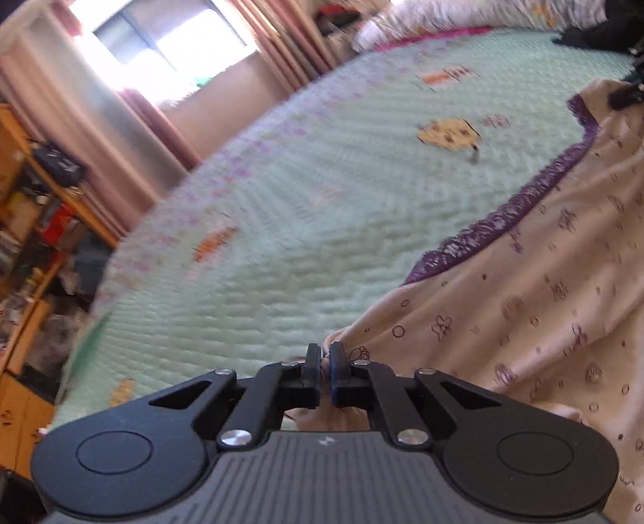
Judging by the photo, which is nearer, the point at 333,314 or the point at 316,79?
the point at 333,314

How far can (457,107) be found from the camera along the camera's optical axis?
1.233 ft

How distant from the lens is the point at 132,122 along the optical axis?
4.960ft

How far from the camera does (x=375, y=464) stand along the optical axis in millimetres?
54

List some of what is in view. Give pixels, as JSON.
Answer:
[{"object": "purple lace hem", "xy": [464, 244]}]

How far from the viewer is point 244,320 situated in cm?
30.2

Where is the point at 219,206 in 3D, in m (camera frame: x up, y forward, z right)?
(0.162, 0.633, -0.236)

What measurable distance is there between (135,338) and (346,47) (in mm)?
2214

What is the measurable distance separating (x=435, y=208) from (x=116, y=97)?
2.179 m

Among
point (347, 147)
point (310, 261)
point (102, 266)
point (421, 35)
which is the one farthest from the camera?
point (102, 266)

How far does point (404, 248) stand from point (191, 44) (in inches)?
116.64

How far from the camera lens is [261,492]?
47mm

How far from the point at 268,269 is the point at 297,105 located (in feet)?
3.088

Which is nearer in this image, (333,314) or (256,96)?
(333,314)

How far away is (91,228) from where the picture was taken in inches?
58.34

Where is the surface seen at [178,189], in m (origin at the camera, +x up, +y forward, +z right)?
(0.378, 1.135, -0.624)

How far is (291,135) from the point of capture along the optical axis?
0.713 metres

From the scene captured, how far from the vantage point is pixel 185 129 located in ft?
6.018
